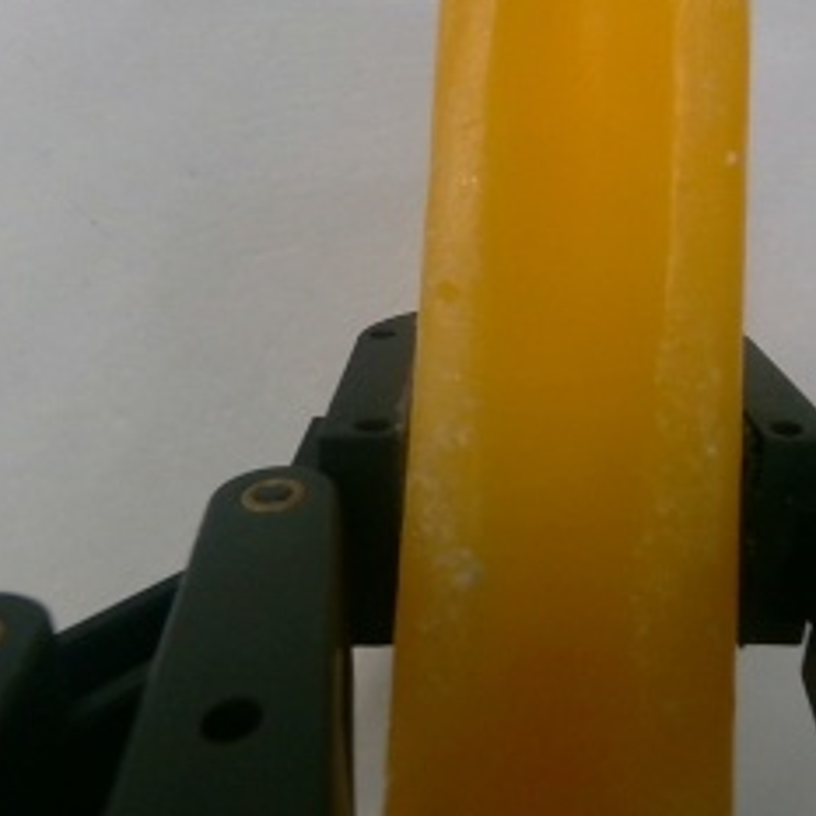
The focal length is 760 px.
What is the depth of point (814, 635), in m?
0.081
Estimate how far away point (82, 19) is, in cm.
14.3
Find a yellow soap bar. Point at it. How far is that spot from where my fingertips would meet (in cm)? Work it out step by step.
Where the fingertips would meet: at (531, 363), depth: about 10.8 cm
Yellow soap bar: at (572, 488), depth: about 7.2 cm
Ahead = object depth - fingertip depth = 7.2 - 10.8 = -3.6 cm
Right of the fingertips: about 0.2 cm
Down from the fingertips: about 1.3 cm
Total distance = sqrt(ahead^2 + right^2 + down^2) = sqrt((-3.6)^2 + 0.2^2 + 1.3^2) = 3.8 cm
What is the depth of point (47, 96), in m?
0.142
